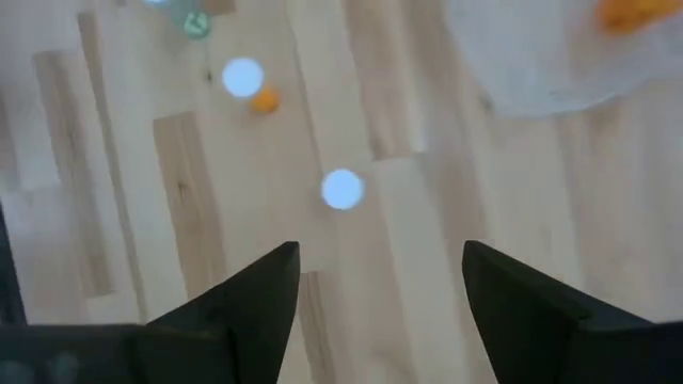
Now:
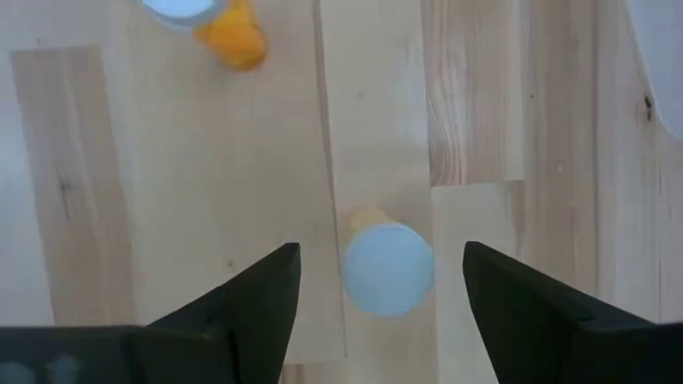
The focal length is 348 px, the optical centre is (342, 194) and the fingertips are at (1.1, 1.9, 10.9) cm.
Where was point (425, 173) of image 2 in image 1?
[369, 154]
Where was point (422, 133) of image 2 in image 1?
[364, 132]
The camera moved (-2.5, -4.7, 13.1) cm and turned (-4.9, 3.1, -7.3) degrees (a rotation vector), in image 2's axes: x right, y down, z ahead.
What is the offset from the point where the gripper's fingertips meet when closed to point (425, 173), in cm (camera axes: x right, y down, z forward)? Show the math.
Match in image 1: (369, 154)
Lens distortion: small
Without the rotation = (369, 154) rotated by (4.9, -3.1, 7.3) degrees = (357, 126)
Parallax in x = 357 - 425 = -68 px
Pixels from centre = 357 - 342 = 15 px
Depth = (focal length * move right - pixels from centre * move ahead) / parallax = (348 * (-2.5) - 15 * 13.1) / (-68) = (-870 - 196.5) / (-68) = -1066.5 / (-68) = 15.7 cm
Right of the camera = (x - centre x) * depth / focal length = (425 - 342) * 15.7 / 348 = 3.7 cm
Down from the camera = (y - centre y) * depth / focal length = (173 - 194) * 15.7 / 348 = -0.9 cm
From the fingertips = (right, down, depth) - fingertips = (3.7, -0.9, 15.7) - (1.1, 1.9, 10.9) = (2.6, -2.8, 4.8) cm
Would the fingertips close on that exact spot? no
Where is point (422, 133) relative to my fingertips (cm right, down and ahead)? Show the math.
Match in image 1: (364, 132)
Lens distortion: small
Without the rotation = (364, 132) rotated by (4.9, -3.1, 7.3) degrees = (355, 103)
Parallax in x = 355 - 422 = -67 px
Pixels from centre = 355 - 342 = 13 px
Depth = (focal length * move right - pixels from centre * move ahead) / parallax = (348 * (-2.5) - 13 * 13.1) / (-67) = (-870 - 170.3) / (-67) = -1040.3 / (-67) = 15.5 cm
Right of the camera = (x - centre x) * depth / focal length = (422 - 342) * 15.5 / 348 = 3.6 cm
Down from the camera = (y - centre y) * depth / focal length = (133 - 194) * 15.5 / 348 = -2.7 cm
From the fingertips = (right, down, depth) - fingertips = (3.6, -2.7, 15.5) - (1.1, 1.9, 10.9) = (2.5, -4.6, 4.6) cm
Would the fingertips close on that exact spot? no
